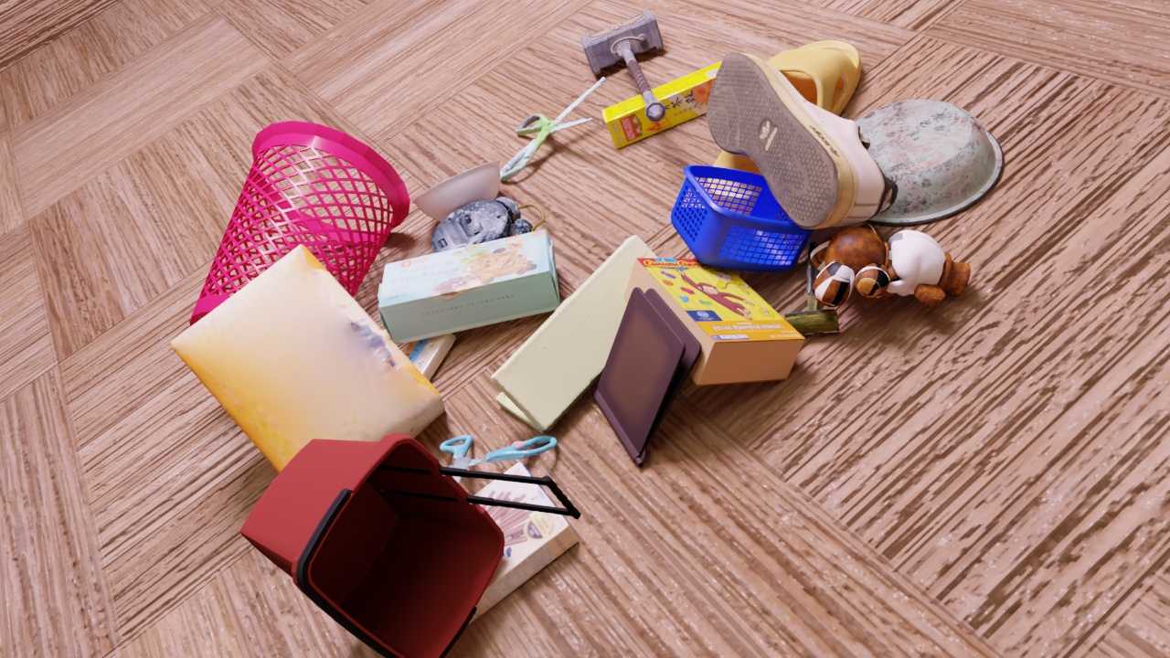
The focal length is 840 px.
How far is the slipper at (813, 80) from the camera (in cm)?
85.6
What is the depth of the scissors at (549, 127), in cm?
99.7
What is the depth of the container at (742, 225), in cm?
74.1
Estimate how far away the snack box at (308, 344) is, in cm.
74.2
